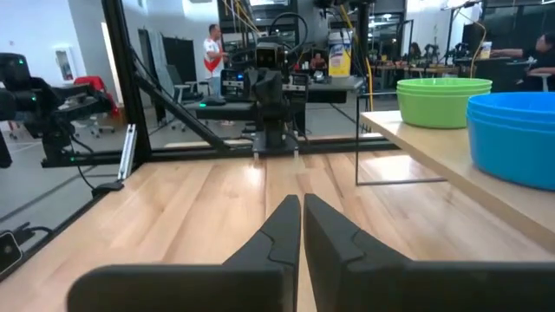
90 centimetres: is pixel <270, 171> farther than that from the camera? No.
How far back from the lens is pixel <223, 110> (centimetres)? 56.2 centimetres.
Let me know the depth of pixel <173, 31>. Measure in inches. 185.3 inches.
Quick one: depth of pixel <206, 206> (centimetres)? 50.8 centimetres.
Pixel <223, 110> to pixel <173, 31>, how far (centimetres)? 488.9 centimetres.
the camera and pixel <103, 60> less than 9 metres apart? Yes.
